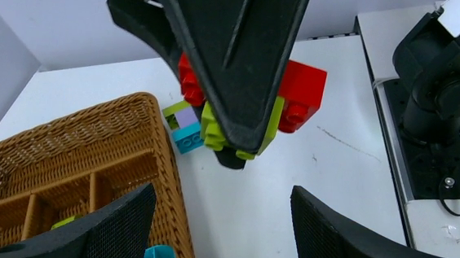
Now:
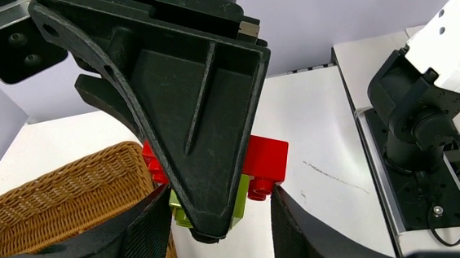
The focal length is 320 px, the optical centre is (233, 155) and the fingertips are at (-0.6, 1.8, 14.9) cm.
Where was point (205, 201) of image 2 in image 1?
[241, 114]
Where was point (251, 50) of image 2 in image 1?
out of view
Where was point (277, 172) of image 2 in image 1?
[312, 99]
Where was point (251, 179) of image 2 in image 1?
[285, 103]
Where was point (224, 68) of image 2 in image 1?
out of view
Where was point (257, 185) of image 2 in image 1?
[290, 111]
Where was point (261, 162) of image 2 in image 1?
[297, 87]
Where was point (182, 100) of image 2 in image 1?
[222, 13]
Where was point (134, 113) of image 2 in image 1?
[173, 21]
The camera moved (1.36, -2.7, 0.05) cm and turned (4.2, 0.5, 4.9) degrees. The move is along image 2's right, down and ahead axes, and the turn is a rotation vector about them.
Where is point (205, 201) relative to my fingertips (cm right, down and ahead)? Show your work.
Match in image 1: (241, 114)
Lens distortion: small
With the camera's turn undone = (241, 114) rotated by (-4.2, -0.5, -4.9) degrees = (236, 137)
Shift in y = 137 - 201 = -64 px
Pixels from centre = 137 - 155 = -18 px
Depth = (focal length * move down - pixels from centre * move ahead) / shift = (320 * (-2.7) - (-18) * 0.05) / (-64) = (-864 - (-0.9)) / (-64) = -863.1 / (-64) = 13.5 cm
Right of the camera = (x - centre x) * depth / focal length = (205 - 233) * 13.5 / 320 = -1.2 cm
Down from the camera = (y - centre y) * depth / focal length = (201 - 155) * 13.5 / 320 = 1.9 cm
Offset = (right, down, depth) - fingertips = (-1.2, 1.9, 13.5) - (-0.6, 1.8, 14.9) = (-0.6, 0.1, -1.4) cm
Would closing now pinch that exact spot? yes
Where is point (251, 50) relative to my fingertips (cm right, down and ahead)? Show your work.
Match in image 1: out of view, so can't triangulate
Depth ≈ 13.2 cm
Right of the camera = (x - centre x) * depth / focal length = (251 - 233) * 13.2 / 320 = 0.7 cm
Down from the camera = (y - centre y) * depth / focal length = (50 - 155) * 13.2 / 320 = -4.3 cm
Offset = (right, down, depth) - fingertips = (0.7, -4.3, 13.2) - (-0.6, 1.8, 14.9) = (1.3, -6.1, -1.7) cm
Would closing now pinch that exact spot? no
